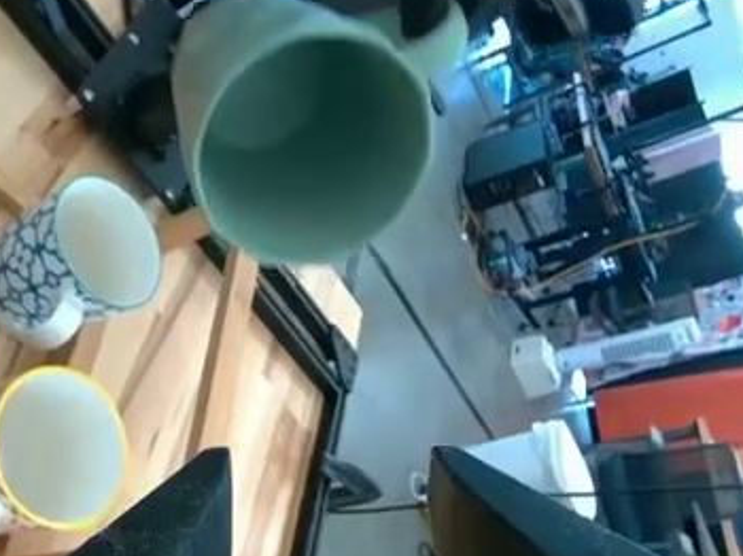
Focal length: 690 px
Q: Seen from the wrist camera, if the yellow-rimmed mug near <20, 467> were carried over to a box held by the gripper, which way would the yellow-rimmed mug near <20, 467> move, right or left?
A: right
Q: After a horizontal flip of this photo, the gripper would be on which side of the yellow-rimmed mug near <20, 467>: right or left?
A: left
